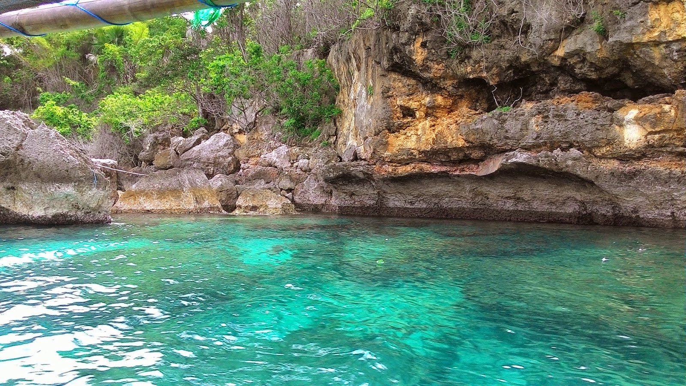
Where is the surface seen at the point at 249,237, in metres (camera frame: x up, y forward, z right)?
(-0.90, 9.21, -1.87)

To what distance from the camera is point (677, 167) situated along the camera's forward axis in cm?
912

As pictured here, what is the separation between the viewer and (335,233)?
9828 millimetres

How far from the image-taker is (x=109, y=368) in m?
3.13

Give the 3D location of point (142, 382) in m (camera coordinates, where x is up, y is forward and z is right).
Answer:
(-1.22, 2.95, -1.28)

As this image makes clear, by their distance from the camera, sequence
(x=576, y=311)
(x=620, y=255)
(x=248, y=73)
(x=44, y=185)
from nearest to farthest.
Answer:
1. (x=576, y=311)
2. (x=620, y=255)
3. (x=44, y=185)
4. (x=248, y=73)

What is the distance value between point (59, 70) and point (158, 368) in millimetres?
29045

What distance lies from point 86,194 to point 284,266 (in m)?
6.22

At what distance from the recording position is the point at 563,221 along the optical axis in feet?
35.3

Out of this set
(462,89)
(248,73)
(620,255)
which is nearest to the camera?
(620,255)

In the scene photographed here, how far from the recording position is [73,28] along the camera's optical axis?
7.63 ft

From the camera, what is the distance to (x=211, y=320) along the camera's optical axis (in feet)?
13.7

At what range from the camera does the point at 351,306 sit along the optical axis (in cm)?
471

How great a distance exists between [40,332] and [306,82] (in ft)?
44.0

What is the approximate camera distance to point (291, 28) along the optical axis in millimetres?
18719

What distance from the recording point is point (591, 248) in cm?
748

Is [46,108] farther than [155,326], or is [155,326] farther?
[46,108]

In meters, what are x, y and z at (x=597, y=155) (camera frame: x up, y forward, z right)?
(0.79, 9.84, 5.45)

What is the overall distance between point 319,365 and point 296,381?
296 millimetres

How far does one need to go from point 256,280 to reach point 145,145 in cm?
1455

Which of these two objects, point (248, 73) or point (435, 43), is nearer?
point (435, 43)

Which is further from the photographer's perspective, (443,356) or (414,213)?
(414,213)

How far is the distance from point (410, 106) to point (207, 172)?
7.76 metres
